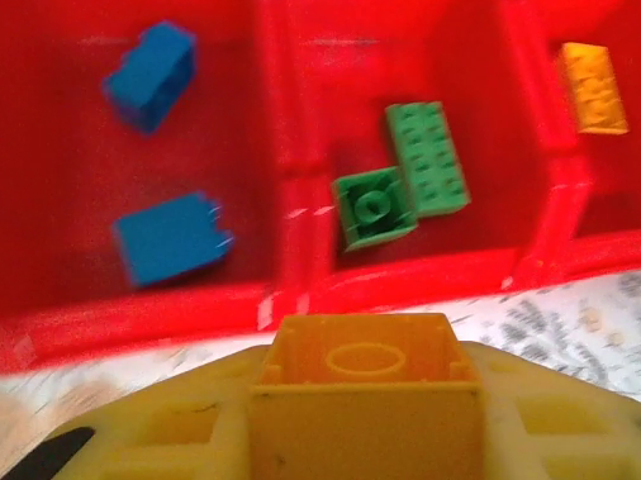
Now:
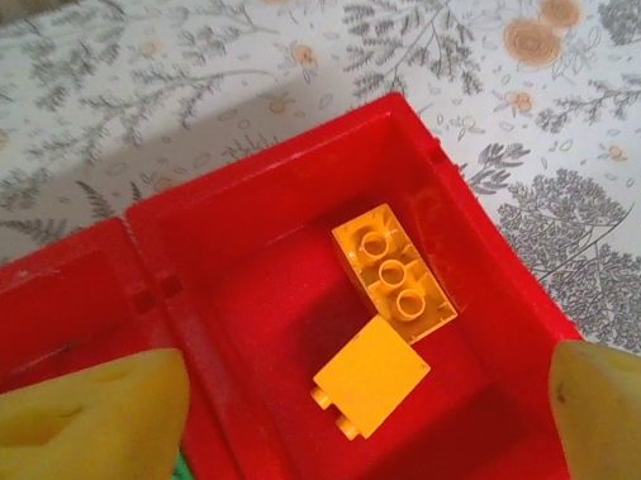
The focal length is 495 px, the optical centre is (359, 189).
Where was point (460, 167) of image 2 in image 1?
hidden
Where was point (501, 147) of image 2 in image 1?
out of view
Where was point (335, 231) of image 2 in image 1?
[565, 45]
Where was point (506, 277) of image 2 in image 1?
out of view
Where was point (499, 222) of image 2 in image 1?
out of view
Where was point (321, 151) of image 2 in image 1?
out of view
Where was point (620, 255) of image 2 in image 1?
out of view
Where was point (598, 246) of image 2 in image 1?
out of view
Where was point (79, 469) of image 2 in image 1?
on the gripper
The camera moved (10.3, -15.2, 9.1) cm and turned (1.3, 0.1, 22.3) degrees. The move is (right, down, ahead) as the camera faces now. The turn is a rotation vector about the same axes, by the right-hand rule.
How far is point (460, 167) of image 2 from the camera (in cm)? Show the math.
Match in image 1: hidden, so can't triangulate
Depth ≈ 29.0 cm
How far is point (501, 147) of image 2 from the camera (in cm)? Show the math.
Match in image 1: out of view, so can't triangulate
Depth ≈ 29.9 cm
